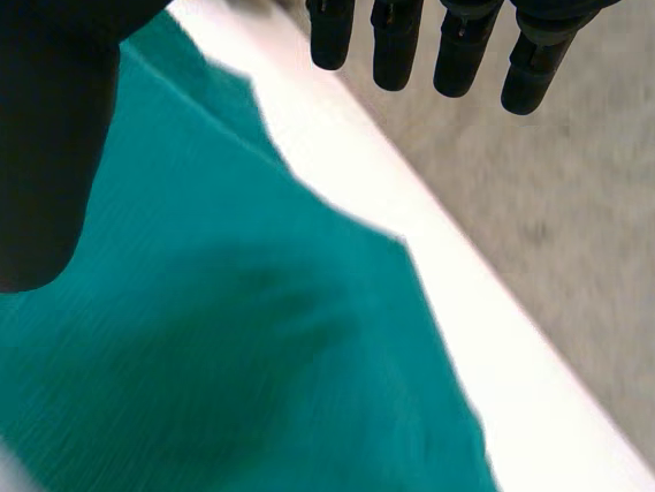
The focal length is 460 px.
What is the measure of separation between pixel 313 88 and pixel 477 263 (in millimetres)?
304

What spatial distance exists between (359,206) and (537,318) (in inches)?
11.10

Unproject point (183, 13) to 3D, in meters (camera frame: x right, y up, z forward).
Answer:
(-0.150, 0.243, 0.467)

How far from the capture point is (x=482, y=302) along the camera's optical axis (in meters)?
0.502

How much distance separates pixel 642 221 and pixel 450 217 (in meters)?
0.210

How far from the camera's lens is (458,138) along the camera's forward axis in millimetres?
600

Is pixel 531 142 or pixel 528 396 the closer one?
pixel 528 396

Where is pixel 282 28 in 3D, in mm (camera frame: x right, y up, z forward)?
(-67, 324, 674)

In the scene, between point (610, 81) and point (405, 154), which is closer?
point (610, 81)

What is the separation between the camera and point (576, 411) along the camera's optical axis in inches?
18.85

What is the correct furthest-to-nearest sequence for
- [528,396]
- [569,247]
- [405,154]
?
1. [405,154]
2. [569,247]
3. [528,396]

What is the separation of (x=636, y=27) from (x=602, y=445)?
1.413ft

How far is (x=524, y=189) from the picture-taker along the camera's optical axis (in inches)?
21.95

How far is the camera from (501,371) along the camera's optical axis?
0.427 meters

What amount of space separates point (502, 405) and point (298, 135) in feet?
1.030

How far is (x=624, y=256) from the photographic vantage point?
504mm

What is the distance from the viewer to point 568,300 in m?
0.541

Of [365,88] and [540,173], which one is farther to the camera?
[365,88]

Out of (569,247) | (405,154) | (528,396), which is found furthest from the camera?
(405,154)

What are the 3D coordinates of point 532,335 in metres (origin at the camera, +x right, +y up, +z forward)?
(0.239, -0.105, 0.537)

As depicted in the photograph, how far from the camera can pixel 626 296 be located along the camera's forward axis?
50.6 cm

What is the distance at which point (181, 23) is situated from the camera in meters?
0.449

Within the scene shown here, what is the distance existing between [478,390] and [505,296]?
21.2 cm
